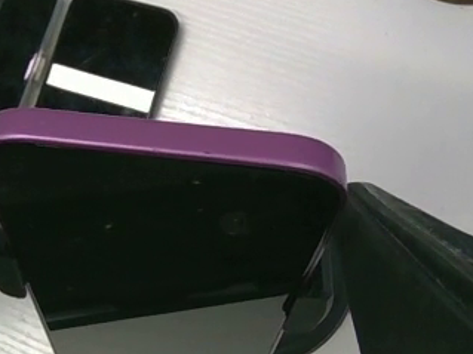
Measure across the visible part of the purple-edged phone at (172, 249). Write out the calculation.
Physical span ≈ 6.9 cm
Edges: (5, 231), (313, 265)
Apparent span = √((313 - 5)² + (265 - 231)²) = 310 px
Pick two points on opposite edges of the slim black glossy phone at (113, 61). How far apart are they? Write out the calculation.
Physical span ≈ 6.9 cm
Edges: (57, 44), (163, 76)
Apparent span = √((163 - 57)² + (76 - 44)²) = 111 px
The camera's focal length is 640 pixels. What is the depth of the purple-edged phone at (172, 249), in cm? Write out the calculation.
Depth = focal length × physical span / apparent span = 640 × 6.9 / 310 = 14.2 cm
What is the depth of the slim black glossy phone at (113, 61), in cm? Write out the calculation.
Depth = focal length × physical span / apparent span = 640 × 6.9 / 111 = 39.8 cm
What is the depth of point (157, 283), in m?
0.16
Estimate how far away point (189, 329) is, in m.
0.18
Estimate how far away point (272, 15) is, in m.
0.38
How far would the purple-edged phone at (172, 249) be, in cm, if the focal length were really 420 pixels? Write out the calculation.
Depth = focal length × physical span / apparent span = 420 × 6.9 / 310 = 9.3 cm
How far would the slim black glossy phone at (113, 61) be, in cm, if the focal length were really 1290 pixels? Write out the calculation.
Depth = focal length × physical span / apparent span = 1290 × 6.9 / 111 = 80.2 cm
